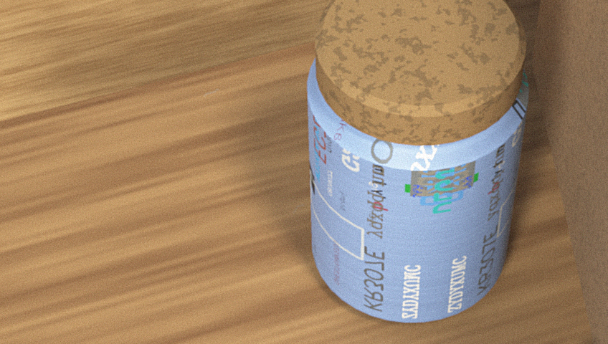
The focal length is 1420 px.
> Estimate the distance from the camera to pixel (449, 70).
364 mm
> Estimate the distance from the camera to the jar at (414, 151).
369 mm
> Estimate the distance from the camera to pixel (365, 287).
416 mm
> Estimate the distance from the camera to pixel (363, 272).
411 mm
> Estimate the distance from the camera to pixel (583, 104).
420 mm
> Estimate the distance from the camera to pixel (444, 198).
379 mm
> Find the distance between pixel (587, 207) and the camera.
422 mm
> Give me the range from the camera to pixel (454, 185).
376 mm
